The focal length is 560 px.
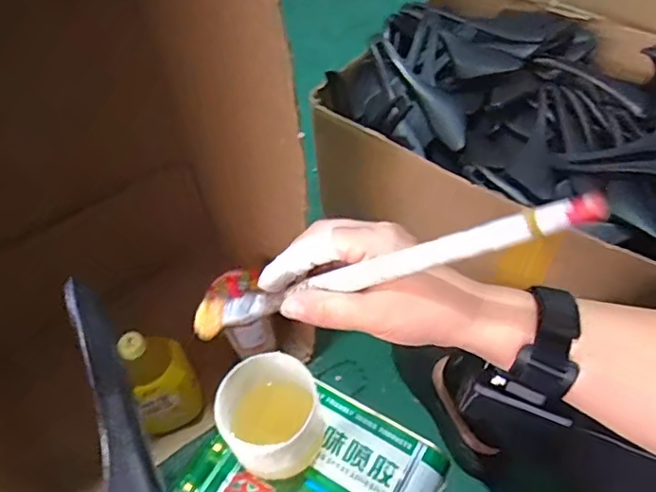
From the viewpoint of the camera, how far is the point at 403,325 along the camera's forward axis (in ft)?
1.087

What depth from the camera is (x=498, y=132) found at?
837 millimetres

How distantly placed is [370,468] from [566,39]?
69.9cm

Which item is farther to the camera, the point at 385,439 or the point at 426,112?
the point at 426,112

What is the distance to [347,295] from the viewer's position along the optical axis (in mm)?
331

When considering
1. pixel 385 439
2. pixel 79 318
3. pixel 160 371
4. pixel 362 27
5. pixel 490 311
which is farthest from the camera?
pixel 362 27

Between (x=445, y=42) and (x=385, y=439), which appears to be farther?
(x=445, y=42)

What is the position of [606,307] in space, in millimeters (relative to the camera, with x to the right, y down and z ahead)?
(171, 38, 341)

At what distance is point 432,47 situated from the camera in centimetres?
87.7

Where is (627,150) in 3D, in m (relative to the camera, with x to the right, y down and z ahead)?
(0.388, -0.123, 0.721)

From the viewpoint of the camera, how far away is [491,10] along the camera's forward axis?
0.981 m

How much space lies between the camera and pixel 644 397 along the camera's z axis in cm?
31.5

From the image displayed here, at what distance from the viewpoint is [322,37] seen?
1.648 metres

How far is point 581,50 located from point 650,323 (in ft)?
2.178

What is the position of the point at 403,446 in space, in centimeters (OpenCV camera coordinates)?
(7.7, 20.4, 56.8)

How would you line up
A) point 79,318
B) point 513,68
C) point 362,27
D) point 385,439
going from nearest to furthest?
1. point 79,318
2. point 385,439
3. point 513,68
4. point 362,27

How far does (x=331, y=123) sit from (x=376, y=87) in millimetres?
132

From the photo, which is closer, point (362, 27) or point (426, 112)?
point (426, 112)

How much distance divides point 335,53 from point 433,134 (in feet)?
3.094

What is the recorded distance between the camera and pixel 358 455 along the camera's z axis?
0.563 metres

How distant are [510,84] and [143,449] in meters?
0.735

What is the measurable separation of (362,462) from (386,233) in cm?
31.5

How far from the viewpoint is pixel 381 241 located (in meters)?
0.337
